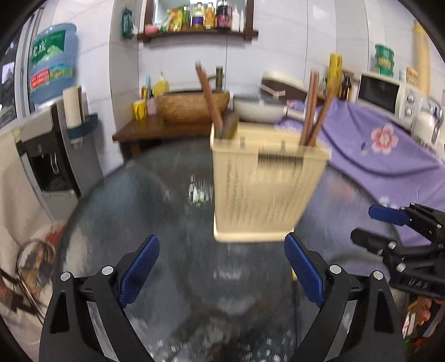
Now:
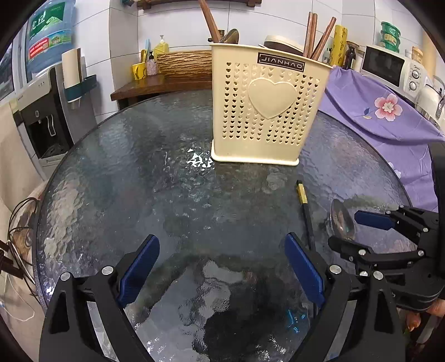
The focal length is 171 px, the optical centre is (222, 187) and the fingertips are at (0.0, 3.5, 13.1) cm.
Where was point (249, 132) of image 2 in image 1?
[248, 217]
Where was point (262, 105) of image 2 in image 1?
[261, 198]
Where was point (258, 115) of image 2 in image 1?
[257, 205]
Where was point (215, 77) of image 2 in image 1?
[216, 176]
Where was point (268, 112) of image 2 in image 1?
[266, 202]
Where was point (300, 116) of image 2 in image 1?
[296, 201]
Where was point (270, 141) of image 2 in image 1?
[268, 221]
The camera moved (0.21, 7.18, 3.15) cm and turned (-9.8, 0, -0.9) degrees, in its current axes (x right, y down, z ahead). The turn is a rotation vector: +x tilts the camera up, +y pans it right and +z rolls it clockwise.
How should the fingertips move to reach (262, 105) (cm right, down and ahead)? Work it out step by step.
Same point in image 1: (261, 198)
Lens distortion: too large to triangulate
Estimated depth ≈ 17.5 cm
Right of the camera ≈ 4.6 cm
Down from the camera ≈ -9.4 cm
Offset = (right, down, depth) - fingertips = (4.6, -9.4, 17.5) - (0.0, 3.5, 13.1) = (4.6, -12.9, 4.4) cm
Between the fingers? no
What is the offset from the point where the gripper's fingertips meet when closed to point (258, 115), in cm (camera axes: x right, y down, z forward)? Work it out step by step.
Same point in image 1: (257, 205)
Lens distortion: too large to triangulate
Estimated depth ≈ 18.7 cm
Right of the camera ≈ 4.3 cm
Down from the camera ≈ -8.6 cm
Offset = (right, down, depth) - fingertips = (4.3, -8.6, 18.7) - (0.0, 3.5, 13.1) = (4.3, -12.1, 5.6) cm
Between the fingers? no
